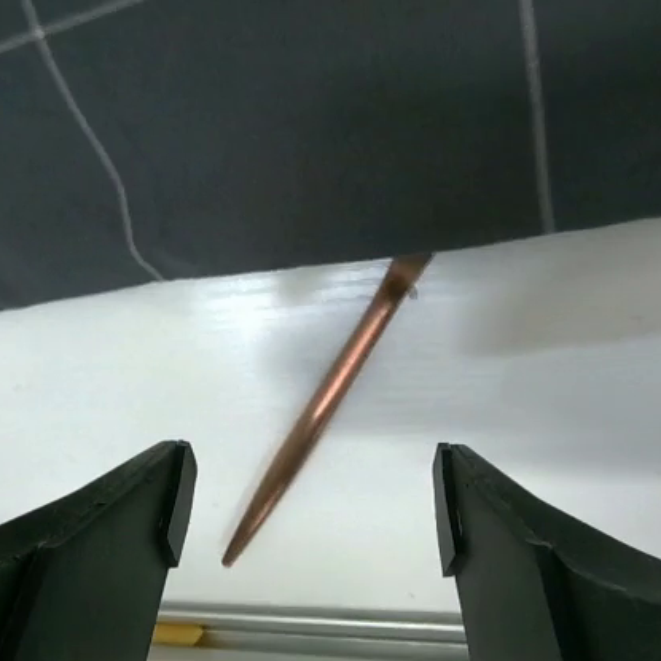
Q: Is the slim copper utensil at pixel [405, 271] beyond where the jaws end up after a 8.8 cm advance along their pointing direction?
a) No b) Yes
A: a
Q: What's the approach-axis offset to the dark grey grid cloth at pixel [15, 152] from the fingertips?
a) 6.0 cm b) 3.7 cm
A: a
Q: Is the slim copper utensil on the left or right of the gripper as seen in the photo?
a) left b) right
A: b
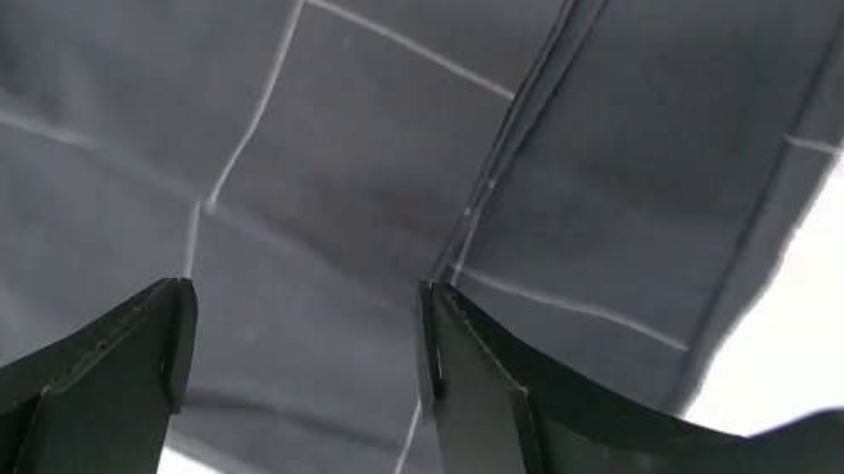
Q: Is the dark grey grid cloth at pixel [96, 52] beyond where the jaws end up after a 4.7 cm advance along their pointing direction?
a) No b) Yes
A: b
Q: Is the dark grey grid cloth at pixel [96, 52] on the left or right of the gripper as seen in the photo?
a) left b) right
A: a
